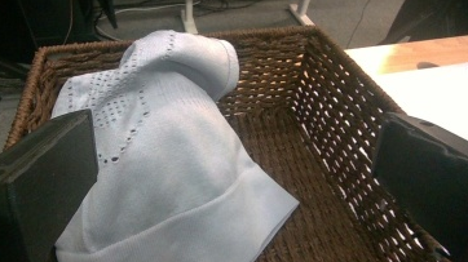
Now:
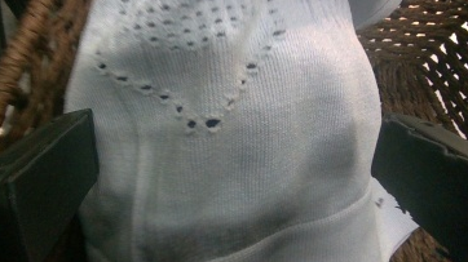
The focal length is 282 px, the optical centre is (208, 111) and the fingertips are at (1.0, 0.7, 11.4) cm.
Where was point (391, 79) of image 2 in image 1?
[272, 120]
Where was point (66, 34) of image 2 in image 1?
[36, 124]
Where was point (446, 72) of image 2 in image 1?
[302, 111]
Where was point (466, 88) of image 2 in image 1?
[312, 120]
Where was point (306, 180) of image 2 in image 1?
[178, 185]
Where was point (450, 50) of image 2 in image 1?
[300, 97]
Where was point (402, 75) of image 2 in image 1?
[280, 116]
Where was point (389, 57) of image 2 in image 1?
[268, 105]
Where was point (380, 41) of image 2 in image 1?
[256, 96]
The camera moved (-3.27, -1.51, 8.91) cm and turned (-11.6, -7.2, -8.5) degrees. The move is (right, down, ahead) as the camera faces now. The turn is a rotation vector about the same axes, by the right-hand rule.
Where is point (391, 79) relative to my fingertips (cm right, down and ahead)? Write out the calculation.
Same point in image 1: (272, 120)
Lens distortion: small
With the camera's turn undone = (272, 120) rotated by (11.6, 7.2, 8.5) degrees = (314, 74)
Disparity in x = 314 - 391 = -77 px
Pixels from centre = 314 - 208 = 106 px
Depth = (focal length * move right - pixels from centre * move ahead) / disparity = (282 * (-3.27) - 106 * 8.91) / (-77) = (-922.14 - 944.46) / (-77) = -1866.6 / (-77) = 24.2 cm
Right of the camera = (x - centre x) * depth / focal length = (391 - 208) * 24.2 / 282 = 15.7 cm
Down from the camera = (y - centre y) * depth / focal length = (79 - 111) * 24.2 / 282 = -2.7 cm
From the fingertips = (right, down, depth) - fingertips = (15.7, -2.7, 24.2) - (1.0, 0.7, 11.4) = (14.7, -3.4, 12.8) cm
If I closed now, would that point be between the fingertips? no
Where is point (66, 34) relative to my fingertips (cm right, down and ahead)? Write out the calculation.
Same point in image 1: (36, 124)
Lens distortion: small, but the shift is too small to rely on once the turn is undone
Estimated depth ~ 11.9 cm
Right of the camera = (x - centre x) * depth / focal length = (66 - 208) * 11.9 / 282 = -6.0 cm
Down from the camera = (y - centre y) * depth / focal length = (34 - 111) * 11.9 / 282 = -3.2 cm
From the fingertips = (right, down, depth) - fingertips = (-6.0, -3.2, 11.9) - (1.0, 0.7, 11.4) = (-7.0, -3.9, 0.5) cm
If I closed now, would that point be between the fingertips? no
